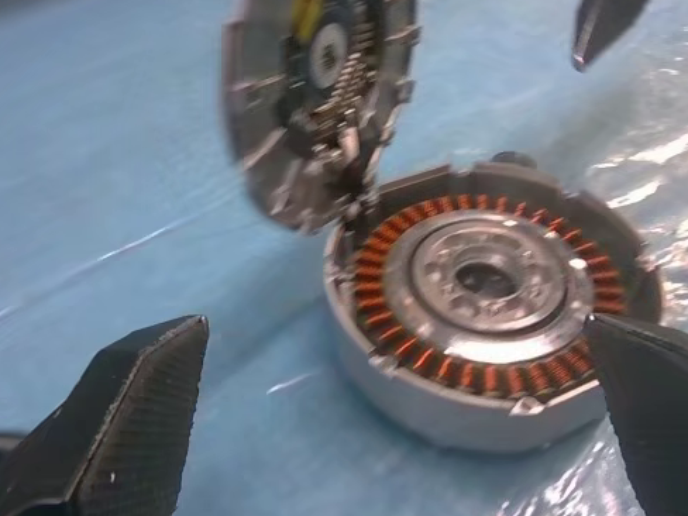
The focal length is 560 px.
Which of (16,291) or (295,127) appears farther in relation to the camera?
(16,291)

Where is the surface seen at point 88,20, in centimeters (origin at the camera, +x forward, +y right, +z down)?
(34.3, -15.5, -14.5)

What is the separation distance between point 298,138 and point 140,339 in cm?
7.4

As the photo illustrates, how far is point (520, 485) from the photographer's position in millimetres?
136

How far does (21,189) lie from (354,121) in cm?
14.8

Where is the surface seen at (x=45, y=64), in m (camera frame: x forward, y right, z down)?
(0.304, -0.161, -0.105)

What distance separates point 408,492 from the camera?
135mm

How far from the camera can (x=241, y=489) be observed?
0.136 m

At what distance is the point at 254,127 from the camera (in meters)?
0.122

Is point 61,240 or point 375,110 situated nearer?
point 375,110

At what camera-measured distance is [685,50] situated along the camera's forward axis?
0.294 m

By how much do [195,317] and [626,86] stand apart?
0.252m

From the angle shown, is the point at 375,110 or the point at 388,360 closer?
the point at 388,360

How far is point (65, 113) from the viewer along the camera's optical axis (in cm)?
26.7

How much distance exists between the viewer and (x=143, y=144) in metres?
0.247

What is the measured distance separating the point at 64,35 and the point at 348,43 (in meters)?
0.250

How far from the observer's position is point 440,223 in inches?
6.76

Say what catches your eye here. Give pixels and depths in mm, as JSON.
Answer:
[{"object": "housing", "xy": [489, 296], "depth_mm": 158}, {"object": "lid", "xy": [317, 74], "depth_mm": 143}]
